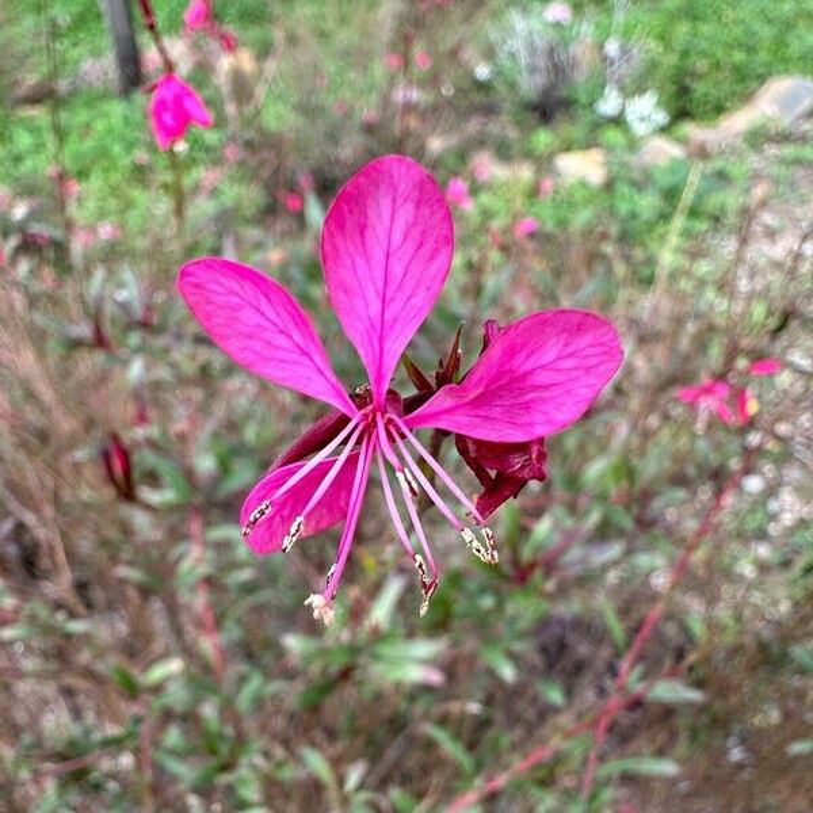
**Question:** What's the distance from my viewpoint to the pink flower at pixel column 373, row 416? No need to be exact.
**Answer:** The depth is 0.10 m.

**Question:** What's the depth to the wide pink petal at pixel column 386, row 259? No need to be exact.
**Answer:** It's 0.09 m away.

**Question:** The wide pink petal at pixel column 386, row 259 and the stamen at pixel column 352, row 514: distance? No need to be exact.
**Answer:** I'd say 0.02 m.

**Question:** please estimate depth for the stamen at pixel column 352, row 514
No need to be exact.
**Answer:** 0.10 m, roughly.

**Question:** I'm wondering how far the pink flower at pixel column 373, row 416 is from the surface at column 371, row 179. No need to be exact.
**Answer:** Around 0.02 m, point to point.

